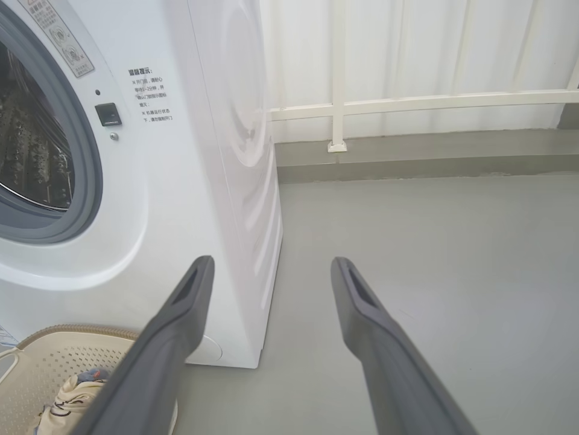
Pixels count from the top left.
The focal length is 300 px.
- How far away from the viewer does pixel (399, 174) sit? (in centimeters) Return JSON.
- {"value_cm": 112.5}
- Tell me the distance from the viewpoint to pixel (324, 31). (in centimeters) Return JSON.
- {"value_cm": 107.9}
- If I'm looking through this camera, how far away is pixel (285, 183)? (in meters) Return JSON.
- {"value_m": 1.186}
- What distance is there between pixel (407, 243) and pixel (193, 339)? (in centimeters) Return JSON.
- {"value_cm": 80.9}
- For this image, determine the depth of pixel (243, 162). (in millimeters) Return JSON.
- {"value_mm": 452}
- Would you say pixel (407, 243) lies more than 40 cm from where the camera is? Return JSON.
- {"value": true}
